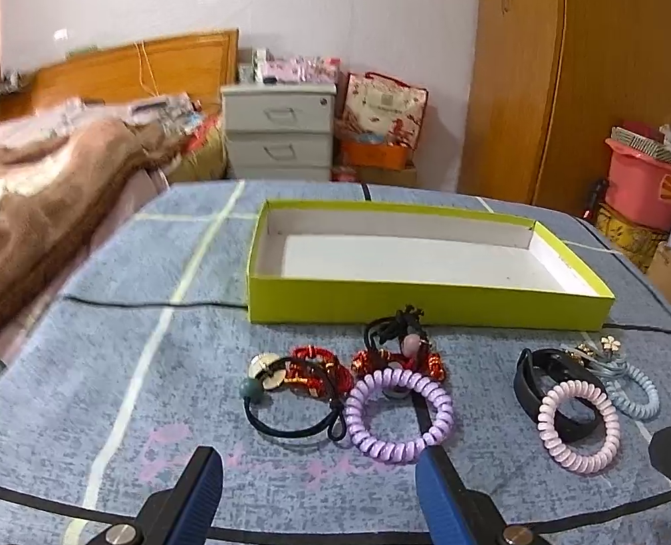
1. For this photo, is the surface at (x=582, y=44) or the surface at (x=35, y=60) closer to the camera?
The surface at (x=582, y=44).
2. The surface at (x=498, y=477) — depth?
16.2cm.
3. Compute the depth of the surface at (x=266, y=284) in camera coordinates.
24.4cm.
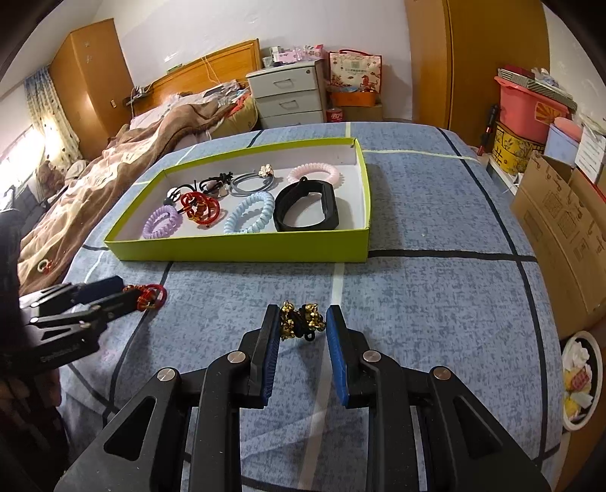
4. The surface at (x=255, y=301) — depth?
15.7cm.
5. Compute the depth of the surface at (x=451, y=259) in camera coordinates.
14.8cm.
